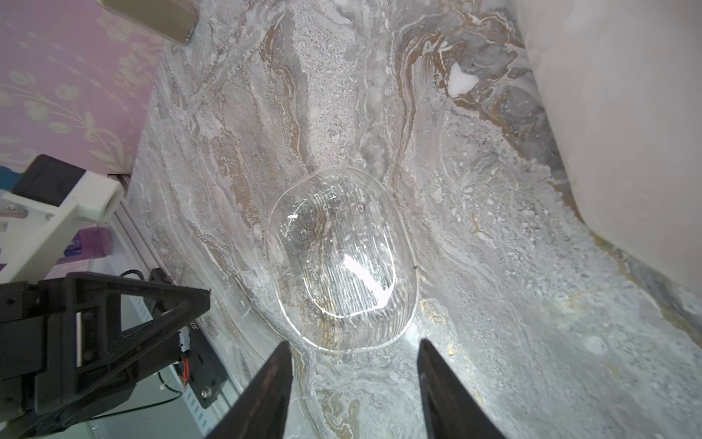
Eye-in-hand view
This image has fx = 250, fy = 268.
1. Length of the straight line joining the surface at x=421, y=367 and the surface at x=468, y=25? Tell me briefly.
Straight line: 197 mm.
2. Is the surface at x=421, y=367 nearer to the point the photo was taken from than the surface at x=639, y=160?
yep
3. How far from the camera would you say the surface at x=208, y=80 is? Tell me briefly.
Approximately 301 mm.
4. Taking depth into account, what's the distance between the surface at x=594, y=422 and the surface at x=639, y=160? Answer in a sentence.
They're about 148 mm apart.
